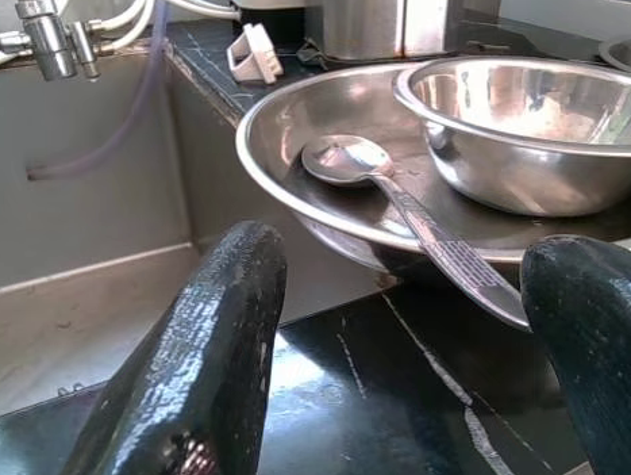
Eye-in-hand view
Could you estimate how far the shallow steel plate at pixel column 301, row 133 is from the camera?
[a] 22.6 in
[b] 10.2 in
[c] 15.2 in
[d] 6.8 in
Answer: b
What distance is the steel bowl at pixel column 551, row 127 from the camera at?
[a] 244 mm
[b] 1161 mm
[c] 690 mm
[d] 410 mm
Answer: a
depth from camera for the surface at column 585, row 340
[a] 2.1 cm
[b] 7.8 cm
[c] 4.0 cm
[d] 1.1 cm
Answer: b
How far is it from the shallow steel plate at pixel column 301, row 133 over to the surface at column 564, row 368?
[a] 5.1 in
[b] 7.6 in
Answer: b
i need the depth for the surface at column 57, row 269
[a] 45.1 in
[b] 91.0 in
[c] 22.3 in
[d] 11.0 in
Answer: c
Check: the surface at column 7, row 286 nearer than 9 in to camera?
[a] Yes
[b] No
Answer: b
